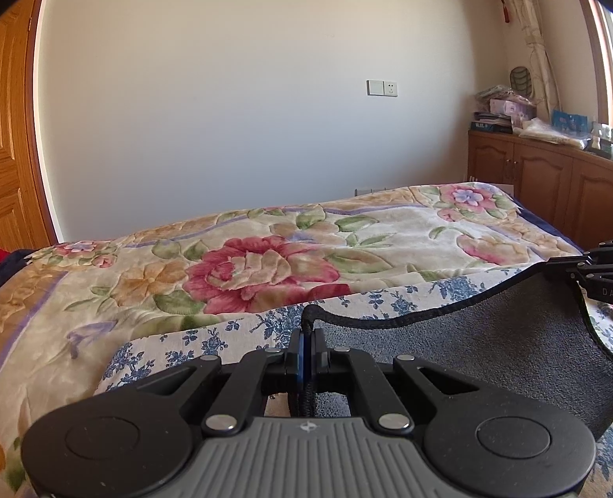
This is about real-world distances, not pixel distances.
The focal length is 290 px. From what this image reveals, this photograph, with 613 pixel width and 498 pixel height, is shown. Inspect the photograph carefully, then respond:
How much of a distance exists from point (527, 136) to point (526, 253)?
95.0 cm

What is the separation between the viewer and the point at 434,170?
4.710 feet

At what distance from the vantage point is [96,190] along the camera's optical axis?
1158mm

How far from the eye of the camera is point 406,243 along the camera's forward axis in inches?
20.03

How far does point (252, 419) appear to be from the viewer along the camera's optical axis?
0.06m

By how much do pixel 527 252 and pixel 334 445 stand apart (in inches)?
22.36

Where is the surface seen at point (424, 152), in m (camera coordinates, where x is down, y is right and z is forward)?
(-0.512, 0.612, 1.390)

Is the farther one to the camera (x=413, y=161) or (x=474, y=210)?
(x=413, y=161)

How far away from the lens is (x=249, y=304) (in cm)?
37.4

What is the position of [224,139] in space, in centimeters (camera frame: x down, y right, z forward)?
(-49.2, -36.4, 121.3)

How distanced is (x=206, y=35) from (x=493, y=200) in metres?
1.30

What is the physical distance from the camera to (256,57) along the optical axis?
109.2cm

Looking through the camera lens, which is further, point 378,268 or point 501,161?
point 501,161

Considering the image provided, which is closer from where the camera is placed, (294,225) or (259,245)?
(259,245)

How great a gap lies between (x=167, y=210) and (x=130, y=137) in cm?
40.4

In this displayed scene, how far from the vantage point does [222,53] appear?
105.4cm

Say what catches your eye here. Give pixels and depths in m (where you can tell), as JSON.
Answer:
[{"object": "towel", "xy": [484, 350]}, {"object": "floral blanket", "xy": [267, 263], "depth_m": 0.472}, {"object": "blue-and-white flowered cloth", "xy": [212, 338], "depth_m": 0.284}, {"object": "wooden cabinet", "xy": [543, 173], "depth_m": 0.924}]

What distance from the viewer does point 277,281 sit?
0.42m
